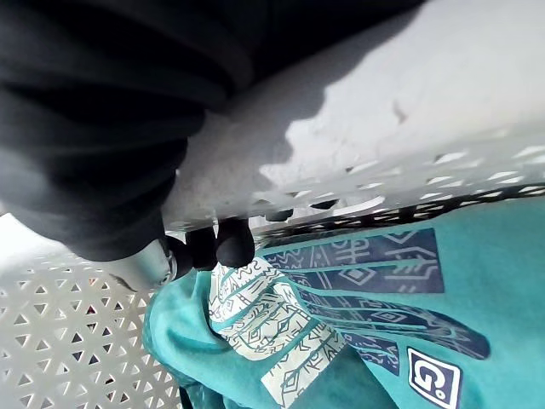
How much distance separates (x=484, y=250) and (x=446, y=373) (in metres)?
0.069

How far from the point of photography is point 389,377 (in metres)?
0.149

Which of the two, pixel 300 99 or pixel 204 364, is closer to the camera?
pixel 300 99

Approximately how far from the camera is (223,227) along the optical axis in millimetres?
116

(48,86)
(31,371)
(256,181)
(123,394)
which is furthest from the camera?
(123,394)

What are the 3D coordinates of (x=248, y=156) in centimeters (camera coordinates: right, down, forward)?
(-0.4, -1.5, 6.5)

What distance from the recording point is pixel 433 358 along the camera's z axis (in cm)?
12.6

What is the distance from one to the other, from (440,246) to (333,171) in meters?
0.078

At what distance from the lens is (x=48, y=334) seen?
0.150 meters

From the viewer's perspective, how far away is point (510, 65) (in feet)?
0.132

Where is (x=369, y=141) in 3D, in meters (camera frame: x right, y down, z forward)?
(0.022, -0.016, 0.053)

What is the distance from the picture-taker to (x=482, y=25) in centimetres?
3.9

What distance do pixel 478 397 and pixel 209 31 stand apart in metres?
0.173

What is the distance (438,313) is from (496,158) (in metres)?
0.081

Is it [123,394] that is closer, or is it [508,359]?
[508,359]

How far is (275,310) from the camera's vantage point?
18.1 centimetres

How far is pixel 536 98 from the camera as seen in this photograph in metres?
0.041

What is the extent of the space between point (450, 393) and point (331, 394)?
0.072m

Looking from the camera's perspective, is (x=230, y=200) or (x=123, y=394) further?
(x=123, y=394)

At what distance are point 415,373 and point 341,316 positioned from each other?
0.151 feet

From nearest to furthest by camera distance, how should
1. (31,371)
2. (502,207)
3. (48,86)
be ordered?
(48,86), (502,207), (31,371)

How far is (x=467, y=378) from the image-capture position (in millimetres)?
119

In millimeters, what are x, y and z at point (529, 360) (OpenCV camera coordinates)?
(103, 56, 97)
